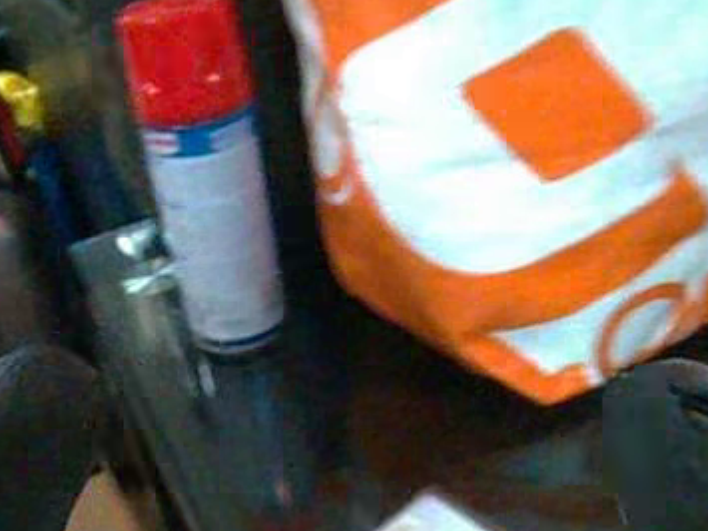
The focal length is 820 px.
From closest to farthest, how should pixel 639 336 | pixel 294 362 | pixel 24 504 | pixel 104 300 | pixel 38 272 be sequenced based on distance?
pixel 24 504, pixel 639 336, pixel 294 362, pixel 104 300, pixel 38 272

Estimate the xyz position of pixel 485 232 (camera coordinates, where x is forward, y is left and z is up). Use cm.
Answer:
(36.6, -5.8, 1.4)

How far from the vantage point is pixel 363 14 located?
35.5 centimetres

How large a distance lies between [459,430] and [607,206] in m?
0.129

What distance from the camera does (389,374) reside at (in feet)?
1.466

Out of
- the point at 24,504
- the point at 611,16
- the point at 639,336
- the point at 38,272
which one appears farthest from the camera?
the point at 38,272

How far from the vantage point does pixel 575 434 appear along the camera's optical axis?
0.395 m

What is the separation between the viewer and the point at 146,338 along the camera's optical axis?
51.3 cm

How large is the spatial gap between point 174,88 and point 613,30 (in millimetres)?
201

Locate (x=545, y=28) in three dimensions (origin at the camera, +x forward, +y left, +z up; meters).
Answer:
(0.331, -0.074, 0.092)

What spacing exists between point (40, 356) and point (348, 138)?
0.308m

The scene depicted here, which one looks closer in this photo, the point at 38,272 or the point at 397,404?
the point at 397,404

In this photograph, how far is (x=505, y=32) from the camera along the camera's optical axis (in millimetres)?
330

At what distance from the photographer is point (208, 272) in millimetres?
454

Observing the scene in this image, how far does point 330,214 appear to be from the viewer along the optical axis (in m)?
0.433

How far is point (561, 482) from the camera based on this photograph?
371 mm

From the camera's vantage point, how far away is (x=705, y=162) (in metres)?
0.372

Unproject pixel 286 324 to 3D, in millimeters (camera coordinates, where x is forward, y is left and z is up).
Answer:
(498, 42, -37)

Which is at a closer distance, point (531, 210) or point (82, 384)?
point (82, 384)

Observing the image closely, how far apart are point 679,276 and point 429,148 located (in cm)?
14.0

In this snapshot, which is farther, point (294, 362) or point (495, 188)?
point (294, 362)

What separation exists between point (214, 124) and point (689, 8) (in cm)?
21.8

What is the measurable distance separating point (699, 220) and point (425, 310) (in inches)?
5.15
